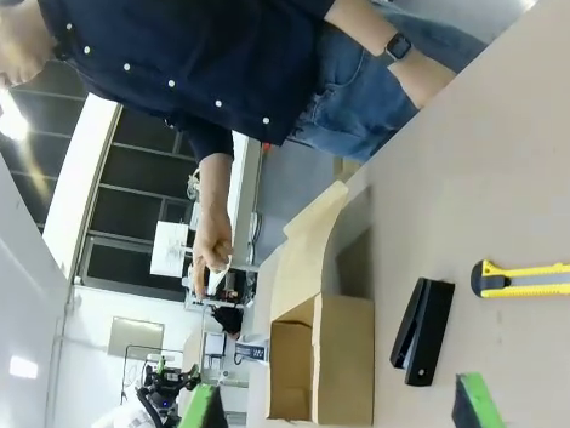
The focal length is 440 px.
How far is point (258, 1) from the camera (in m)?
0.612
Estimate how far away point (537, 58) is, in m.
0.374
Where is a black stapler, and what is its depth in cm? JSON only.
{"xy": [421, 330], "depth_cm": 46.1}
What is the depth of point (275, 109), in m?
0.765
